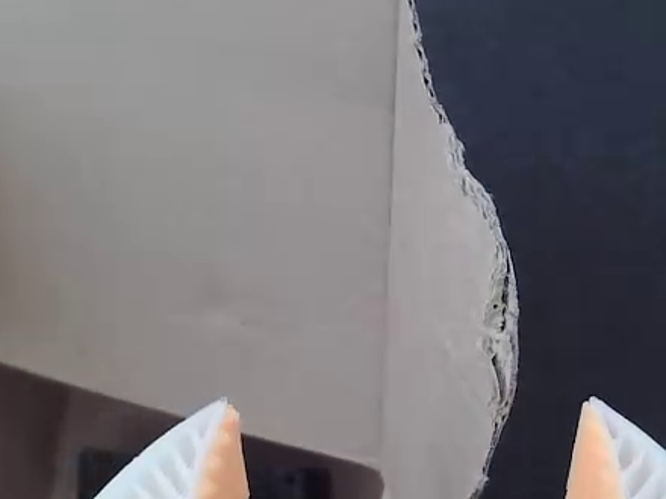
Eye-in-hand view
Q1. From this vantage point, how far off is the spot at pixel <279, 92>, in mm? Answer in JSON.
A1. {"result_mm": 187}

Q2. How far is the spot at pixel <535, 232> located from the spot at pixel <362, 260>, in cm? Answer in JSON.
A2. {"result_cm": 13.4}

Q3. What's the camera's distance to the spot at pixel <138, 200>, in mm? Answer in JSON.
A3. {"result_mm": 211}

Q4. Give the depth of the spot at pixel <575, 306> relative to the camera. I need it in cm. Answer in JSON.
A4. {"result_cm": 29.9}

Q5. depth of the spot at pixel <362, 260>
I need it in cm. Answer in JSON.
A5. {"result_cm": 19.7}

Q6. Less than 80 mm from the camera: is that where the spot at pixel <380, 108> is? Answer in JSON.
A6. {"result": false}

